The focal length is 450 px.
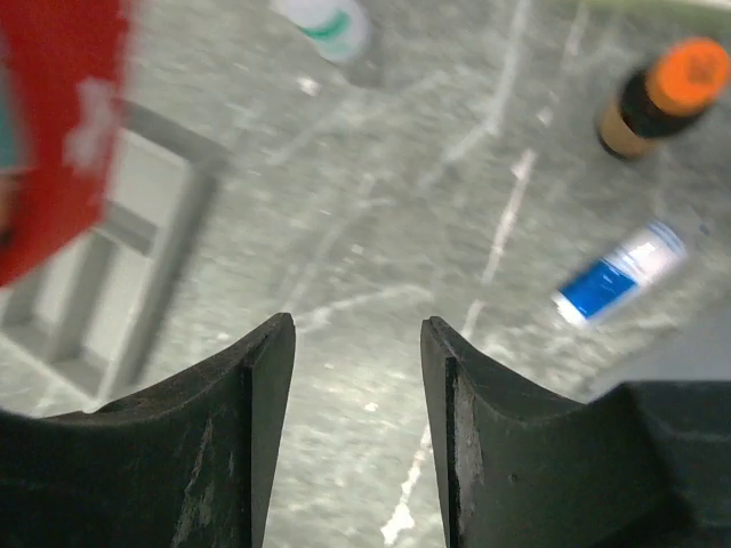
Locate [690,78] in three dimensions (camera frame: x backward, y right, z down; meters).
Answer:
(-0.204, 0.145, -0.088)

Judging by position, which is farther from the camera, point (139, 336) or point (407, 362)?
point (139, 336)

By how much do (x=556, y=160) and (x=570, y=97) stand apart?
0.04 meters

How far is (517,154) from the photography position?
318 millimetres

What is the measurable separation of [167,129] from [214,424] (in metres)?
0.39

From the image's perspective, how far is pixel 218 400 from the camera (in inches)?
3.02

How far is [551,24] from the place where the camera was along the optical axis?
1.003ft

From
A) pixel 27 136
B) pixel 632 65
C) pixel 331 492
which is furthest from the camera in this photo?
pixel 331 492

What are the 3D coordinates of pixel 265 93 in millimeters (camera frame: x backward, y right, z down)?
(-365, -89, -145)

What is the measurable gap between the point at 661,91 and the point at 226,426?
0.24 m

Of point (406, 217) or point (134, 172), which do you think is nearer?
point (406, 217)

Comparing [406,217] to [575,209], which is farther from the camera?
[406,217]

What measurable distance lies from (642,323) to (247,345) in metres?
0.29

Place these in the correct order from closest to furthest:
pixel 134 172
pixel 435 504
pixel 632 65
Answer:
pixel 632 65 → pixel 435 504 → pixel 134 172

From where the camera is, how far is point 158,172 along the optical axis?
39.5cm

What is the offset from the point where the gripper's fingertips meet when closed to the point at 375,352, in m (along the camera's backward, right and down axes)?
(-0.206, 0.004, 0.048)

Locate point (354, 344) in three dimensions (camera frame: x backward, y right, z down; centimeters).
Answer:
(-36.0, -1.6, 5.9)

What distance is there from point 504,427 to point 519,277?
0.27 metres

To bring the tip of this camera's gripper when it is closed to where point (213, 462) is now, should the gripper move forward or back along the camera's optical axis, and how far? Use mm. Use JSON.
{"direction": "back", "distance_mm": 79}

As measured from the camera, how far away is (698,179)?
289 millimetres

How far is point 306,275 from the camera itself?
366mm

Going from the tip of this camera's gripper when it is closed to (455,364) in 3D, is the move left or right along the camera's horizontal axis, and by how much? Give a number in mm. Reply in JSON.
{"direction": "right", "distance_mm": 21}

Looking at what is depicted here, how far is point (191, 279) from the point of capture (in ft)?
1.30

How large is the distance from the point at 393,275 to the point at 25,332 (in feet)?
1.20

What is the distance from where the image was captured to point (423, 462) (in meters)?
0.35

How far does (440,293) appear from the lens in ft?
1.11

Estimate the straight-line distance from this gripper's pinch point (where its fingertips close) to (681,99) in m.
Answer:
0.18
